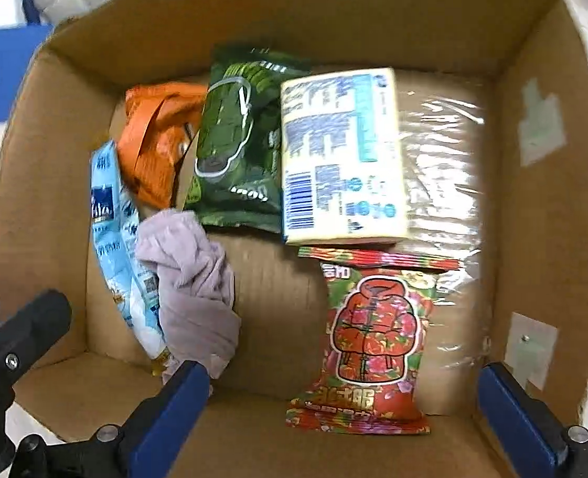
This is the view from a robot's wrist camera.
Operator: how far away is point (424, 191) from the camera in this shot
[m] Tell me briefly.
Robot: Around 0.188m.
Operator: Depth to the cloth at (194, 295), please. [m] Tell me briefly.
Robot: About 0.178m.
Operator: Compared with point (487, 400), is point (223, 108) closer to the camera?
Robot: No
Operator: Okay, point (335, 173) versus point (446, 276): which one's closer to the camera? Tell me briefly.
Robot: It looks like point (335, 173) is nearer.
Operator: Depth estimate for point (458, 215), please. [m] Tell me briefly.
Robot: 0.182m or so.
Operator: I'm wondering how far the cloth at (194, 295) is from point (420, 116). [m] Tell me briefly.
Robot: They're about 0.181m apart.
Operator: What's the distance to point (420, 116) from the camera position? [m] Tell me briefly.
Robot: Somewhere near 0.192m.
